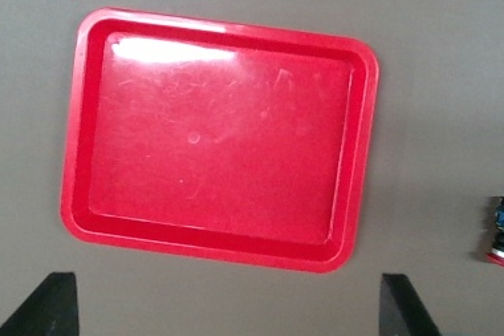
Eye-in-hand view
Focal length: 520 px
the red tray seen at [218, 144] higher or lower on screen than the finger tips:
higher
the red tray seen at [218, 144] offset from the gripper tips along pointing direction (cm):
43.5
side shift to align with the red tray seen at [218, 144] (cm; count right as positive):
-4.1
